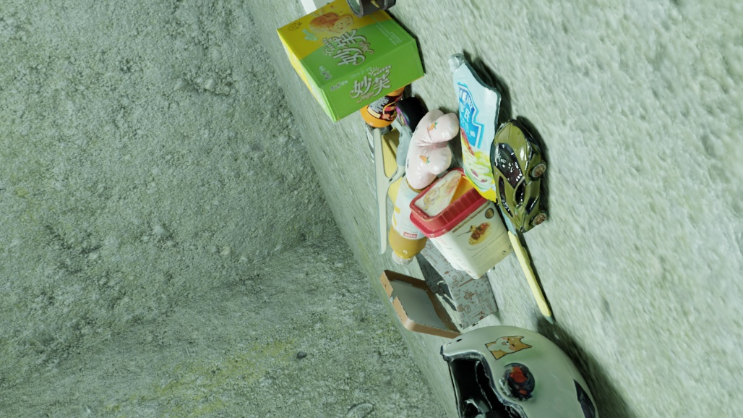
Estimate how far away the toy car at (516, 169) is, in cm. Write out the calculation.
Edge pixels: (512, 119), (529, 230)
Real size ≈ 12.9 cm
Size in pixels = √((529 − 512)² + (230 − 119)²) = 112 px
Focal length ≈ 660 px
Depth = focal length × real size / size in pixels = 660 × 12.9 / 112 = 76.0 cm
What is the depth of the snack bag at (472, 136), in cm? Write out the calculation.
Edge pixels: (463, 54), (483, 196)
Real size ≈ 17.8 cm
Size in pixels = √((483 − 463)² + (196 − 54)²) = 143 px
Depth = focal length × real size / size in pixels = 660 × 17.8 / 143 = 82.2 cm
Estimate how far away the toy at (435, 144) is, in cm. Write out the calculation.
Edge pixels: (440, 109), (422, 189)
Real size ≈ 11.8 cm
Size in pixels = √((440 − 422)² + (189 − 109)²) = 82 px
Depth = focal length × real size / size in pixels = 660 × 11.8 / 82 = 95.0 cm
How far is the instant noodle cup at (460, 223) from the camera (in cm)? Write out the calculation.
Edge pixels: (429, 185), (499, 262)
Real size ≈ 14.9 cm
Size in pixels = √((499 − 429)² + (262 − 185)²) = 104 px
Depth = focal length × real size / size in pixels = 660 × 14.9 / 104 = 94.6 cm
